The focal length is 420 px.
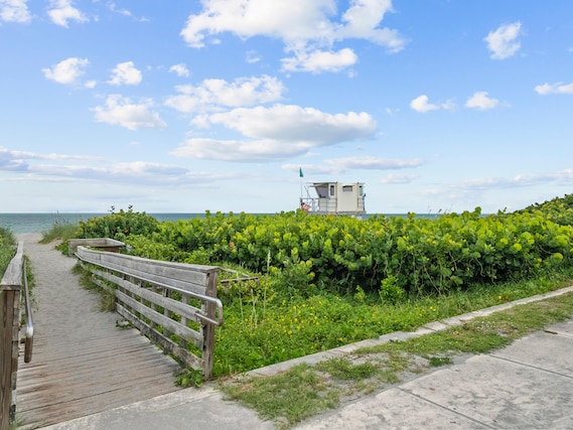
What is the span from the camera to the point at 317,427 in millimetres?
2883

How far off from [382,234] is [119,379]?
4.87m

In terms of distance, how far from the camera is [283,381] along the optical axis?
3618mm

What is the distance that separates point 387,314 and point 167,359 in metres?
3.05

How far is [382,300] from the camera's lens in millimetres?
6906

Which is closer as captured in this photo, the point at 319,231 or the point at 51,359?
the point at 51,359

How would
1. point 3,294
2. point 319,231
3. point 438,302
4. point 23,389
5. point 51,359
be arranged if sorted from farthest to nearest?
point 319,231 > point 438,302 > point 51,359 > point 23,389 > point 3,294

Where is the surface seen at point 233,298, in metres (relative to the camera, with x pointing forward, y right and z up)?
(6.76, -0.87, -1.36)

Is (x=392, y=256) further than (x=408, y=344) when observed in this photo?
Yes

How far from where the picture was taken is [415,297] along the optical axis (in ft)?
23.2

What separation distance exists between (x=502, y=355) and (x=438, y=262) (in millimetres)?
2944

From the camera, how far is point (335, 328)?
17.5 feet

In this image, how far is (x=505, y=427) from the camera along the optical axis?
2912 millimetres

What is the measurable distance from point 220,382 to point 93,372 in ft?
5.24

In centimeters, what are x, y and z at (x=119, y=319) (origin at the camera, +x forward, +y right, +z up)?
(673, -274, -171)

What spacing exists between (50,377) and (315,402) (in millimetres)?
2900

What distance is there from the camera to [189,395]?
354 centimetres

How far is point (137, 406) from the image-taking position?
333 centimetres

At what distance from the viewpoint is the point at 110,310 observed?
7394 millimetres

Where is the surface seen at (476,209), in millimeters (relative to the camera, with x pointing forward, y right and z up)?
(9788, 4402, 114)

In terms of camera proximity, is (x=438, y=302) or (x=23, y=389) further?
(x=438, y=302)

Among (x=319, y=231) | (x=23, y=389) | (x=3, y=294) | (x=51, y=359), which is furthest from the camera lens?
(x=319, y=231)

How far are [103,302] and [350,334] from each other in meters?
4.96
